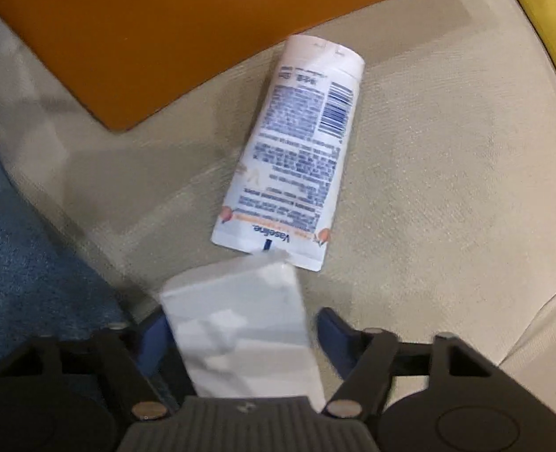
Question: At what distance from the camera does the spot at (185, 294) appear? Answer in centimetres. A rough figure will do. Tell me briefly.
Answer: The camera sees the spot at (185, 294) at a depth of 11 cm.

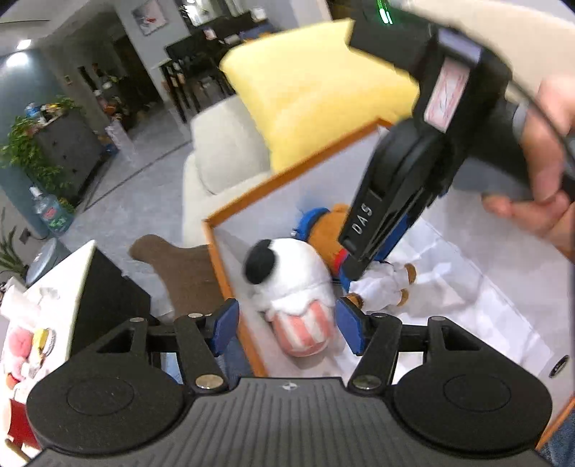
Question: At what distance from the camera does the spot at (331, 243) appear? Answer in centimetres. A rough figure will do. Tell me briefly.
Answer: The camera sees the spot at (331, 243) at a depth of 22 cm.

